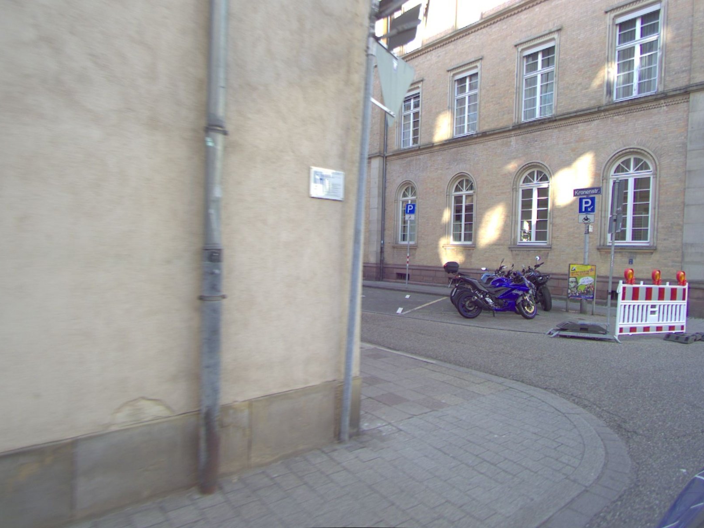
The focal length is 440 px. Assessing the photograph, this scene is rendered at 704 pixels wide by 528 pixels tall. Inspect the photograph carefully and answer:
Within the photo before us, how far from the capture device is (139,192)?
2457 mm

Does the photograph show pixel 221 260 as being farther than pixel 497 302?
No

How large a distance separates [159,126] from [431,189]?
16.8 metres

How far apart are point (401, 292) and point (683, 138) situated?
31.2 ft

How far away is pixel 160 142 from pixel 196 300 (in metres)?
0.91

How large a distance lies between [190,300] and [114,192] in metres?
0.72

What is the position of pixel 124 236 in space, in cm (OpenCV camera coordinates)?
(-126, -15, 243)

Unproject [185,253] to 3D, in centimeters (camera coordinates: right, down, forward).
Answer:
(-100, -6, 263)

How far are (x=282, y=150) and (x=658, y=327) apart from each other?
8643mm

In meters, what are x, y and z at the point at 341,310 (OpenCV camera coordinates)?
(-0.28, 1.17, 11.40)

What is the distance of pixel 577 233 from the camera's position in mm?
13883

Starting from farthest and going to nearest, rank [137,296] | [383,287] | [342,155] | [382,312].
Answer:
[383,287], [382,312], [342,155], [137,296]

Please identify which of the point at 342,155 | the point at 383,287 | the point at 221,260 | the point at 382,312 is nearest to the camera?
the point at 221,260

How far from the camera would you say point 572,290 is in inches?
451

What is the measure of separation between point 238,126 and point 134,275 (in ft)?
3.57

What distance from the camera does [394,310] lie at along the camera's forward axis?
11.4 metres

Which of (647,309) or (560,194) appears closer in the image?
(647,309)

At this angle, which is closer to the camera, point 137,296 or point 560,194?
point 137,296

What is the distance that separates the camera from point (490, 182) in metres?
16.3

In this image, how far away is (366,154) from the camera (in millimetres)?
3484

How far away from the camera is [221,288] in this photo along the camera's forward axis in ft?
8.58

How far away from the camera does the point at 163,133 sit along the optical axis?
2.52m

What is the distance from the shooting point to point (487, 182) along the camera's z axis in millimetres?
16377
